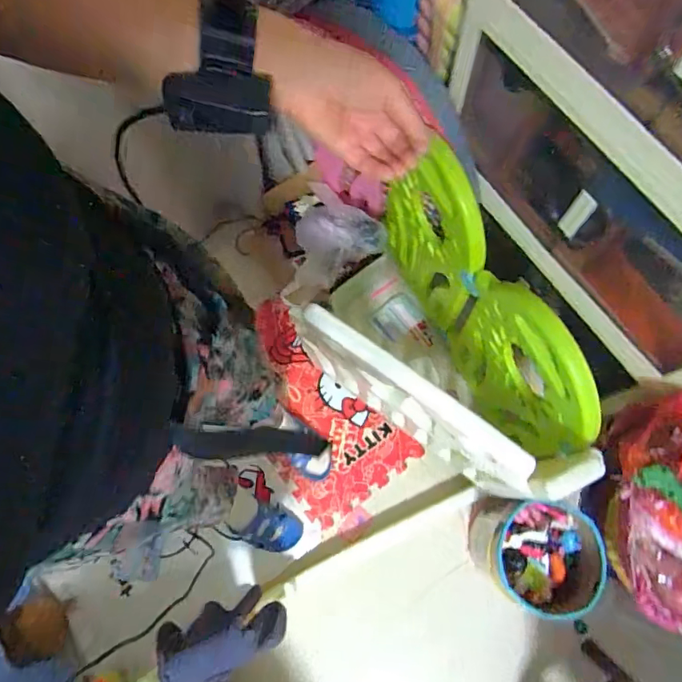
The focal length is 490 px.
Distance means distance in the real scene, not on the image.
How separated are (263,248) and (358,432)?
1.831ft

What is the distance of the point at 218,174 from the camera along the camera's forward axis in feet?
4.197

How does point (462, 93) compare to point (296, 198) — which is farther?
point (296, 198)

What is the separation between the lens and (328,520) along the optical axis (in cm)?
125.1

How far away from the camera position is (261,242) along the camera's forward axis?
1.344 m

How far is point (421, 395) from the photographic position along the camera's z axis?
0.770 meters

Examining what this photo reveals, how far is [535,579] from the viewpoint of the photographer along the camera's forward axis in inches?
39.79

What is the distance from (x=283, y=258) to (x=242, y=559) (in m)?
0.776

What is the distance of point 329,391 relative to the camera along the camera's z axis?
1.326 metres

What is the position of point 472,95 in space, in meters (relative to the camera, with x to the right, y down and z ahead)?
(0.251, -0.465, 0.927)

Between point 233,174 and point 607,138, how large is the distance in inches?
34.97

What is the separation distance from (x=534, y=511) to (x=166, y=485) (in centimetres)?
87.7

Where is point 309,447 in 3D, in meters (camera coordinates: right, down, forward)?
(-0.082, 0.284, 1.294)

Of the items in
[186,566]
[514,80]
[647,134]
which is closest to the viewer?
[647,134]

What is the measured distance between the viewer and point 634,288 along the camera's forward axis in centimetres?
84.8

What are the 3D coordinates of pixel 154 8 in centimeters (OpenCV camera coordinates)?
(-12.0, -21.6, 33.0)

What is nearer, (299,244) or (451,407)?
(451,407)

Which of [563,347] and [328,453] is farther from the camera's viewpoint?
[328,453]

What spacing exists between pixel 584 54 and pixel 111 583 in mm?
1468

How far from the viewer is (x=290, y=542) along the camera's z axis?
47.38 inches

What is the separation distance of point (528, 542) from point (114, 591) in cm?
99.4

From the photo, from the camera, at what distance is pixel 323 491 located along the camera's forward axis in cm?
126.4

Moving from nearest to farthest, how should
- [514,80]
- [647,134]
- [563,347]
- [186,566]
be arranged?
[647,134] → [563,347] → [514,80] → [186,566]
